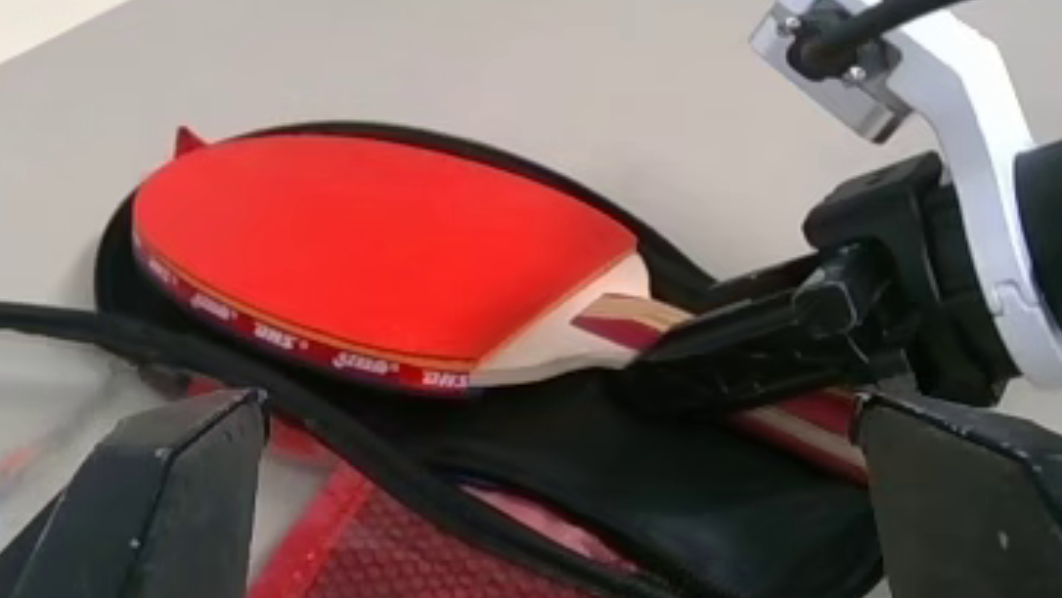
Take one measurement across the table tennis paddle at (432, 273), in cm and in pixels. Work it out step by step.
Actual size ≈ 16.5 cm
Opposite edges: (137, 200), (661, 331)
Size in pixels = √((661 - 137)² + (331 - 200)²) = 540 px
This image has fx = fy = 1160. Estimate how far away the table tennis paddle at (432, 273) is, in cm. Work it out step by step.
Depth = focal length · actual size / size in pixels = 1160 · 16.5 / 540 = 35.4 cm
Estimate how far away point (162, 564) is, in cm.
7.1
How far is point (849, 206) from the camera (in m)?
0.277
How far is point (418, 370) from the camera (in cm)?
30.6
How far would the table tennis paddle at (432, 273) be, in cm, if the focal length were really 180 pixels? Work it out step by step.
Depth = focal length · actual size / size in pixels = 180 · 16.5 / 540 = 5.5 cm
